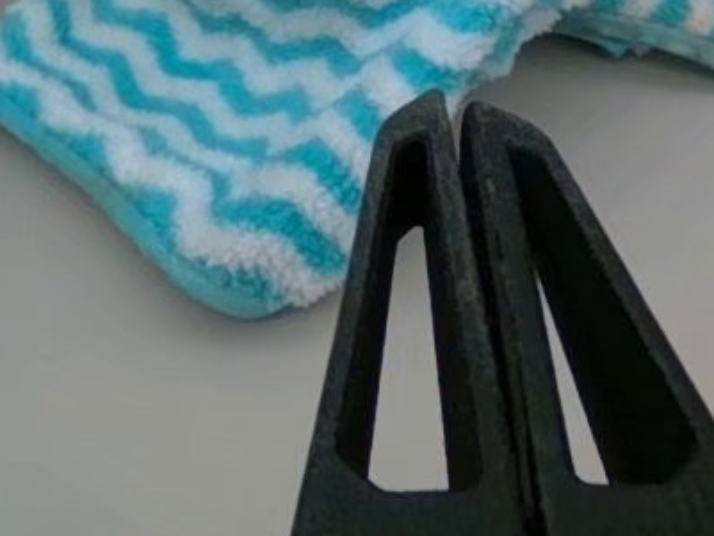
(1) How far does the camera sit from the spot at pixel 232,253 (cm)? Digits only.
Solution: 26.2
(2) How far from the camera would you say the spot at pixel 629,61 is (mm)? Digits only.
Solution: 341
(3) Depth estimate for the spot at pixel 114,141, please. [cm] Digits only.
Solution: 29.2
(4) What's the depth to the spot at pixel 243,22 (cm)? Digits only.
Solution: 30.3
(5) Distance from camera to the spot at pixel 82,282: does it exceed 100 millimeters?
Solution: Yes
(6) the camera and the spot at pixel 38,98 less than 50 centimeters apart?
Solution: Yes
